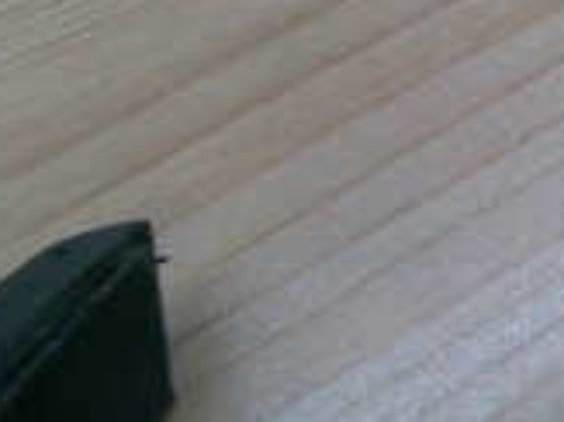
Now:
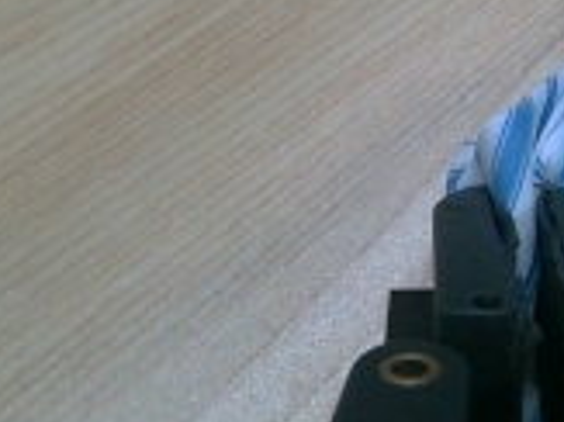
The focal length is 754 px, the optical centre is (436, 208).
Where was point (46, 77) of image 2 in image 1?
out of view
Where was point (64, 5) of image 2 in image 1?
out of view
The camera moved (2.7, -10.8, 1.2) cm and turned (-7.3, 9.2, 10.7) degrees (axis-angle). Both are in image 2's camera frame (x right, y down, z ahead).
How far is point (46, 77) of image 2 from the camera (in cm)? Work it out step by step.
Same point in image 1: out of view, so can't triangulate
Depth ≈ 13.4 cm
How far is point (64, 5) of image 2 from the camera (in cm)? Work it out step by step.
Same point in image 1: out of view, so can't triangulate
Depth ≈ 13.9 cm
